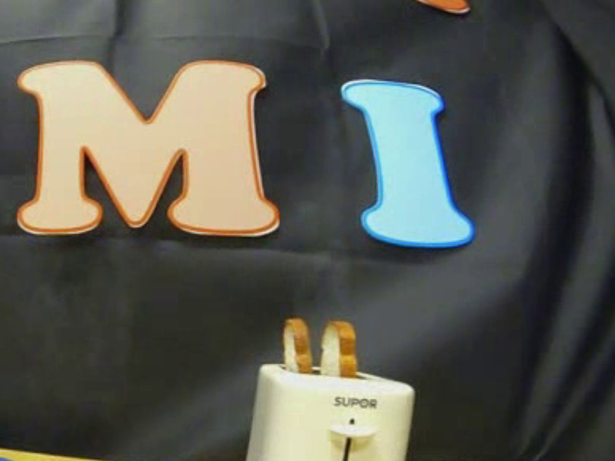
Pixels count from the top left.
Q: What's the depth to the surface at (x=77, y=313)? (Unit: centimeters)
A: 64.2 cm
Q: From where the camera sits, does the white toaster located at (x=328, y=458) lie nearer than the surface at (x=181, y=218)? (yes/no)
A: yes
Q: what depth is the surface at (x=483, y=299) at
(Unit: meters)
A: 0.705 m
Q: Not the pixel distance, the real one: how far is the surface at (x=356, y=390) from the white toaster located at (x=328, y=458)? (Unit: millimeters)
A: 65 mm
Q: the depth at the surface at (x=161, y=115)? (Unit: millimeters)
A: 758 mm
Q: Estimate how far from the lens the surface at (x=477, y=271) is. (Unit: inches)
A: 28.4 in
